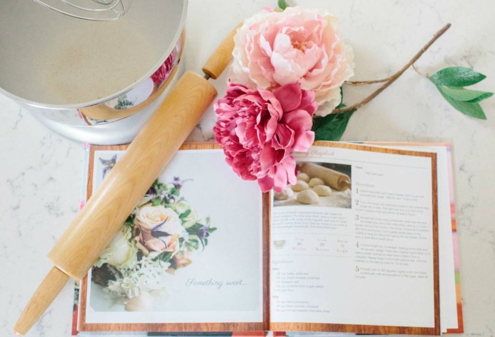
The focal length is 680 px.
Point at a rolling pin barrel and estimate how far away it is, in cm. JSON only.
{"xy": [132, 175], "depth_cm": 71.4}
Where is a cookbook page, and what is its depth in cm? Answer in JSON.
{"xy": [356, 243], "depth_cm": 72.7}
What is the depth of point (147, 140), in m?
0.720
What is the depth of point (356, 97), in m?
0.777
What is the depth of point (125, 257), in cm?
73.3
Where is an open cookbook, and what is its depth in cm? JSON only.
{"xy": [281, 248], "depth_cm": 72.1}
